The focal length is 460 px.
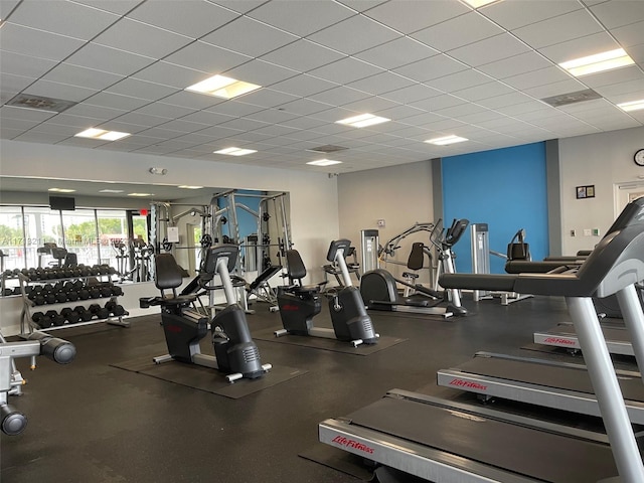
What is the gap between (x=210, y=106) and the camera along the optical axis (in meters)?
5.15

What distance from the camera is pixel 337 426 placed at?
7.96 feet

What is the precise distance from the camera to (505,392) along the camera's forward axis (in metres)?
2.98

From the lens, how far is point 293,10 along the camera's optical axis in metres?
3.07

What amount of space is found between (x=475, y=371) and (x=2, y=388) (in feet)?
9.21

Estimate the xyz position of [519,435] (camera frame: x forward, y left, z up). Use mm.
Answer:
(2270, -973, -953)

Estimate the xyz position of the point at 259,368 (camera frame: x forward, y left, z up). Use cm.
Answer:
(397, 54, -110)

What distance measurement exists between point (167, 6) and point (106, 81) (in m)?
1.62

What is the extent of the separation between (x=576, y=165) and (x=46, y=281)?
27.9 feet

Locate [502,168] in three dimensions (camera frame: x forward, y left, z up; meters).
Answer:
(8.70, -3.41, 1.38)

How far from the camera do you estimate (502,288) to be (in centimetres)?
133

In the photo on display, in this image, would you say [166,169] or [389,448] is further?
[166,169]

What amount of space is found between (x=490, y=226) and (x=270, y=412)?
686cm

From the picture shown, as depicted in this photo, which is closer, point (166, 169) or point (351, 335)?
point (351, 335)

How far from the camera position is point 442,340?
5.11 metres

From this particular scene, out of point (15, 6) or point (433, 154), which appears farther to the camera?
point (433, 154)

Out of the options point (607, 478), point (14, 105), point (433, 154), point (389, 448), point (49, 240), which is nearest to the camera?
point (607, 478)

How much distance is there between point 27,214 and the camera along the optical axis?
6699 millimetres

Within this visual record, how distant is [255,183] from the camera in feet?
30.9

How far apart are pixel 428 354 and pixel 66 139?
18.2ft

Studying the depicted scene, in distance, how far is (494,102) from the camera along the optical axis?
5.57 meters

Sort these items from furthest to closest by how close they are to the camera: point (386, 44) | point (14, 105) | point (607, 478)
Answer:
point (14, 105), point (386, 44), point (607, 478)

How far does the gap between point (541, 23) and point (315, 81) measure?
2.01m
